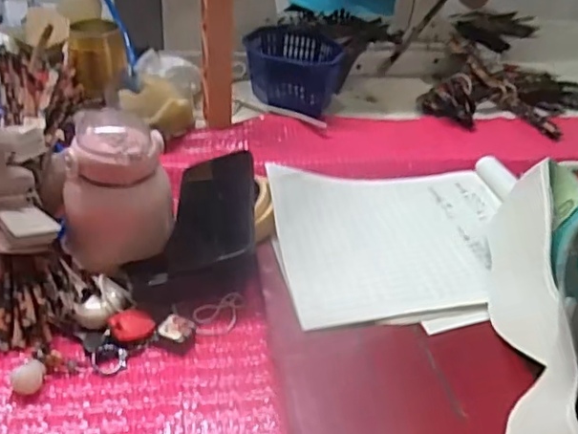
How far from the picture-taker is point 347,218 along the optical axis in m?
0.593

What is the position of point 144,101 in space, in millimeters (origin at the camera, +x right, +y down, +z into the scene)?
(-163, -130, 680)

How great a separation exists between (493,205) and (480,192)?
0.026 meters

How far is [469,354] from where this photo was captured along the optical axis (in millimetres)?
482

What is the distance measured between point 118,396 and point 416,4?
0.739 m

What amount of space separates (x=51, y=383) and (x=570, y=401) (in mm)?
368

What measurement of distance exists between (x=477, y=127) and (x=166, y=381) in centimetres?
52.5

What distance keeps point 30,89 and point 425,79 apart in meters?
0.549

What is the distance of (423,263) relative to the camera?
1.831 ft

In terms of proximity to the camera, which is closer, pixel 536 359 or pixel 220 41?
pixel 536 359

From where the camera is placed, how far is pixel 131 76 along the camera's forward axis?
0.746 m

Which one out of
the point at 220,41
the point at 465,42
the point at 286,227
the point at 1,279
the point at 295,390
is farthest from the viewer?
the point at 465,42

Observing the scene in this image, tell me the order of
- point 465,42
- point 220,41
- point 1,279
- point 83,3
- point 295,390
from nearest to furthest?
point 295,390, point 1,279, point 220,41, point 83,3, point 465,42

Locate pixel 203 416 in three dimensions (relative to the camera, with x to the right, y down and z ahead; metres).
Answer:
(-0.063, 0.145, 0.438)

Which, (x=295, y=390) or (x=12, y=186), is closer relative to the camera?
(x=295, y=390)

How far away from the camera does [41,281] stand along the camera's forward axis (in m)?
0.492

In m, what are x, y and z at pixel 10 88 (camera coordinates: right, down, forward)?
(-0.271, -0.125, 0.590)

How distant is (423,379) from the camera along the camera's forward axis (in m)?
0.462

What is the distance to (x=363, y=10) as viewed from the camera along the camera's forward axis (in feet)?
4.095

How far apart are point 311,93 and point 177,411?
17.37 inches

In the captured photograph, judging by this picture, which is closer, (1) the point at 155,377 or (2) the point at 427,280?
(1) the point at 155,377

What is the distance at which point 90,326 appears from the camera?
48.4 centimetres

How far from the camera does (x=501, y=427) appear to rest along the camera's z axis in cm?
42.4
